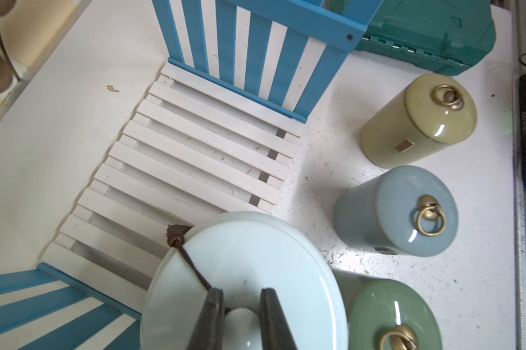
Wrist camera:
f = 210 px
the yellow-green canister near (426, 120) width across (inches) = 3
the yellow-green canister near (426, 120) distance from lens (inches) = 8
the sage green canister near (395, 336) depth value (inches) = 6
the pale blue canister near (395, 215) depth estimate (inches) = 7
